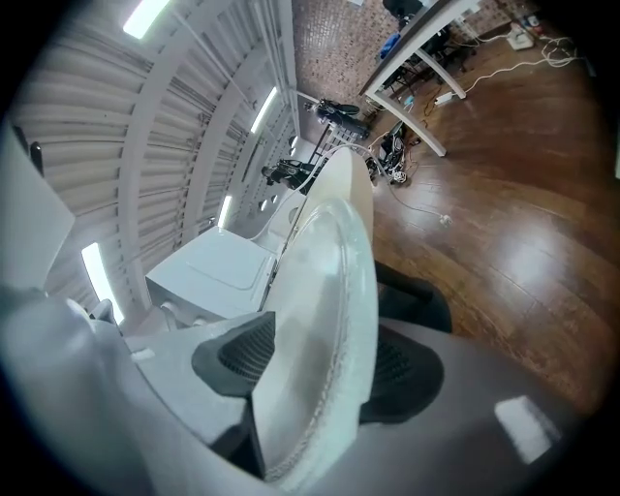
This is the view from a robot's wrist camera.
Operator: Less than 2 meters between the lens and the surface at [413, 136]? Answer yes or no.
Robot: yes
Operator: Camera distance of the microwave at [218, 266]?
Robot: about 0.286 meters
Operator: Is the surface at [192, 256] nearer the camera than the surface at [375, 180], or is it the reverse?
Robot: the surface at [192, 256]
